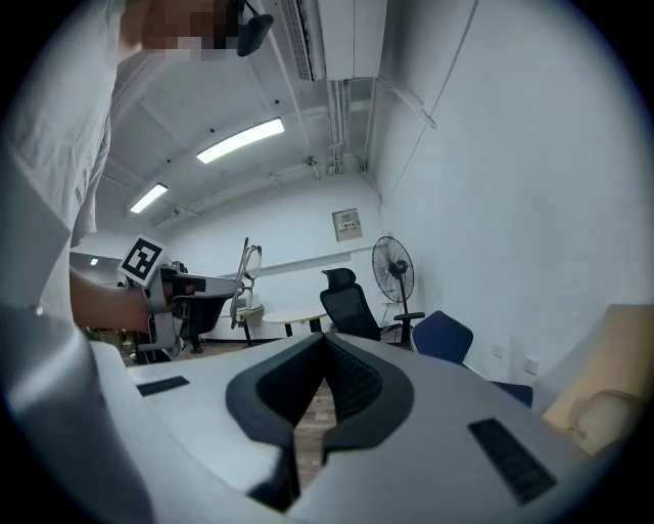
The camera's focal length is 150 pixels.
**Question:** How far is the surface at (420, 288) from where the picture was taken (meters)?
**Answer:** 1.73 metres from the camera.

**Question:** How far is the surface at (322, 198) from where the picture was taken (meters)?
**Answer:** 2.75 metres from the camera.

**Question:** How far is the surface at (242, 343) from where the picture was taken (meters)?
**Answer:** 2.58 metres from the camera.

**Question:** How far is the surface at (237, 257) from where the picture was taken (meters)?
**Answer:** 2.80 metres from the camera.

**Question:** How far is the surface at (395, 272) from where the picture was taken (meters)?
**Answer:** 1.67 metres from the camera.

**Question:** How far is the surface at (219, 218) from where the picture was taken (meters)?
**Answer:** 2.94 metres from the camera.

